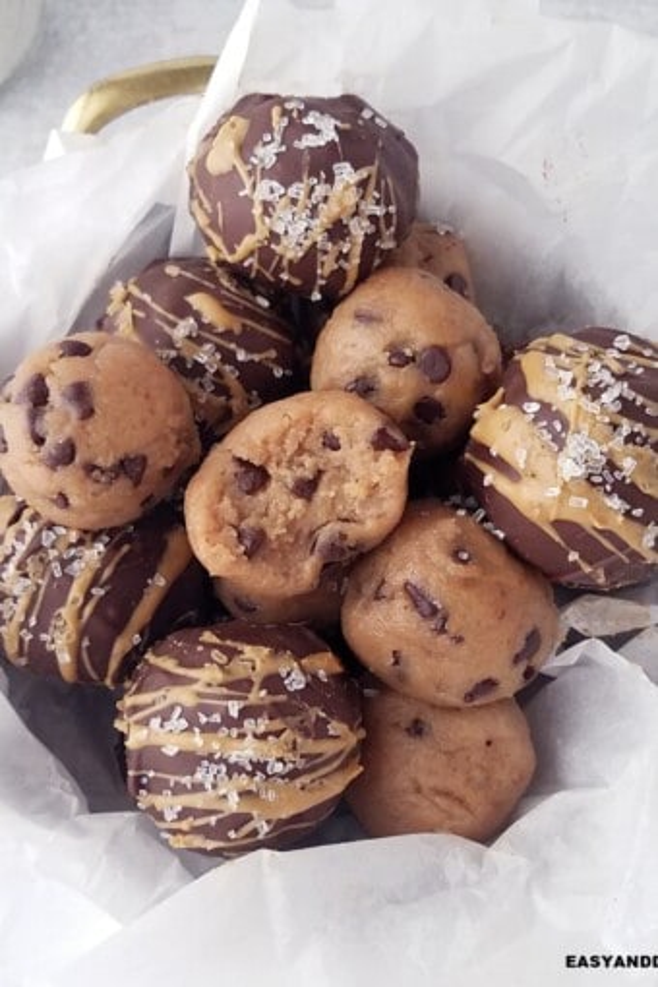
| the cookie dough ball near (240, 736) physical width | 3.8 cm |
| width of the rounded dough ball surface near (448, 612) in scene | 3.4 cm |
